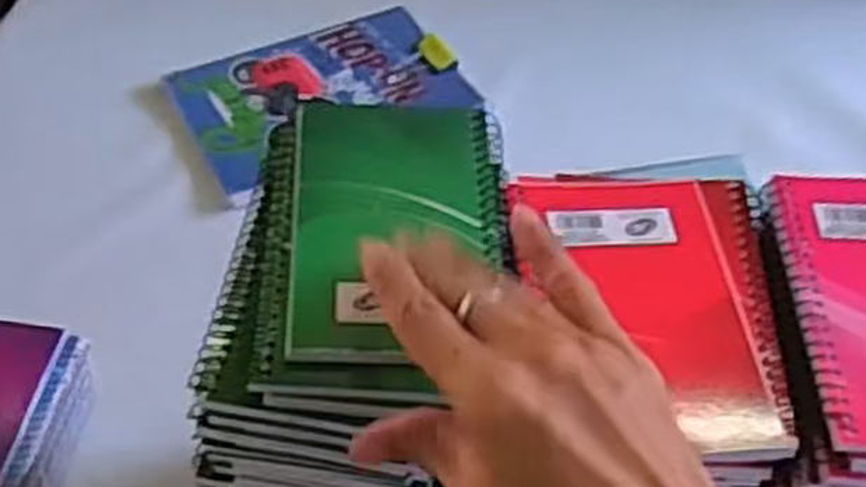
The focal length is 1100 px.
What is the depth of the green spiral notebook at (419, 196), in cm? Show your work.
Opposite edges: (393, 106), (393, 363)
Real span ≈ 10.0 cm
Span in the image = 363 - 106 = 257 px
Distance = focal length * real span / span in the image = 1100 * 10.0 / 257 = 42.8 cm
